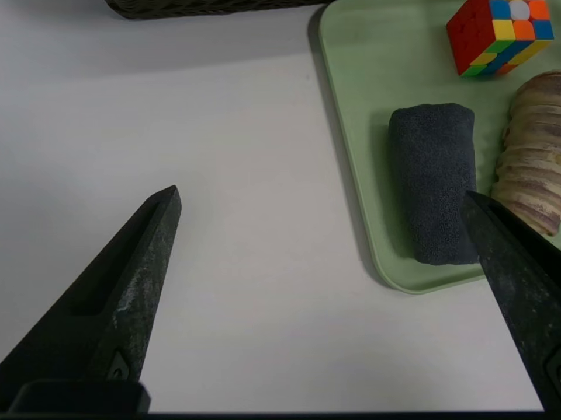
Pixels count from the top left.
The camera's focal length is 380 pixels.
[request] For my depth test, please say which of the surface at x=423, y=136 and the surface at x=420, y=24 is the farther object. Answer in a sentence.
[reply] The farther one is the surface at x=420, y=24.
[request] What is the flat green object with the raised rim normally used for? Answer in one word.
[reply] Carrying
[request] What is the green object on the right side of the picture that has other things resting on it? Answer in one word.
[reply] Tray
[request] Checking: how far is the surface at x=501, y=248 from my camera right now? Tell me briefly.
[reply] 95 mm.
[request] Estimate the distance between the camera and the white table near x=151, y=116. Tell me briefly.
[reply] Roughly 308 mm from the viewpoint.
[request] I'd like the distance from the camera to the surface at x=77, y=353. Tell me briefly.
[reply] 68 mm from the camera.
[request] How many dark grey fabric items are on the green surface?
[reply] There is one dark grey fabric item.
